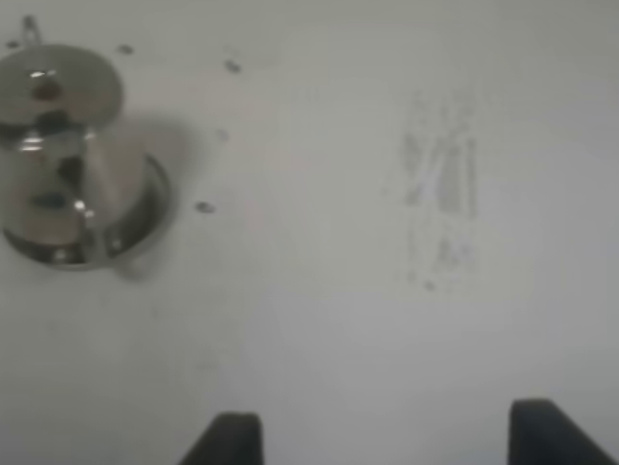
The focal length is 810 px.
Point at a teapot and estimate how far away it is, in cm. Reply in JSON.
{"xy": [57, 154], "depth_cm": 38.9}
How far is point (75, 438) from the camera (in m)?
0.389
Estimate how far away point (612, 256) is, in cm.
46.4
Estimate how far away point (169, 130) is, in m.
0.527
